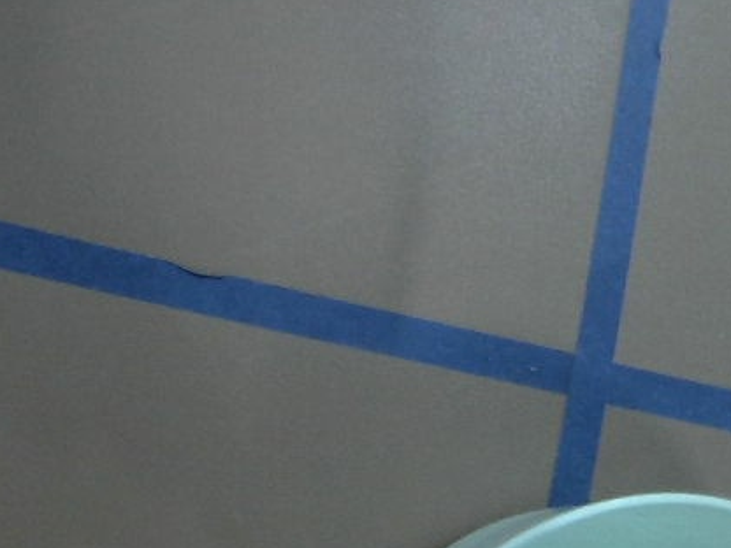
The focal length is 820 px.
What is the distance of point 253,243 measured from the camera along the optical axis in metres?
0.178

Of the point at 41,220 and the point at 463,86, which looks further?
the point at 463,86

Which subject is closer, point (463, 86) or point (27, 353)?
point (27, 353)

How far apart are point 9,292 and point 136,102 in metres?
0.049

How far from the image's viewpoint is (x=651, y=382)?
19.4cm

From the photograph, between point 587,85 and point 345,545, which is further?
point 587,85

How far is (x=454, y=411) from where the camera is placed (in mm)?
184

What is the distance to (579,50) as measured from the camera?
0.198 m

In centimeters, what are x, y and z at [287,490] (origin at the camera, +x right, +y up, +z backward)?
(-1.7, -4.7, -17.5)

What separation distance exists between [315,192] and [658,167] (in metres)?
0.082

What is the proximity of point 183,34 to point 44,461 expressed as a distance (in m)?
0.097

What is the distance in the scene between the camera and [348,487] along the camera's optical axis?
0.177 metres

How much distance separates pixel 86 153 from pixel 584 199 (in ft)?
0.371

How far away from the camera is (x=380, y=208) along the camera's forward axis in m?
0.185

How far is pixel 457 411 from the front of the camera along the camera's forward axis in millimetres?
184

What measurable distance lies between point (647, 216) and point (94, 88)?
0.426ft

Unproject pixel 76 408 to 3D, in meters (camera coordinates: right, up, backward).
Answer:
(-0.061, -0.028, -0.168)

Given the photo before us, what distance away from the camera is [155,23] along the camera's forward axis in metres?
0.179

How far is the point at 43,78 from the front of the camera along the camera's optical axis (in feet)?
0.567

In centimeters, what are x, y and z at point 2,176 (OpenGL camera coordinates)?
(-7.7, 2.1, -17.0)
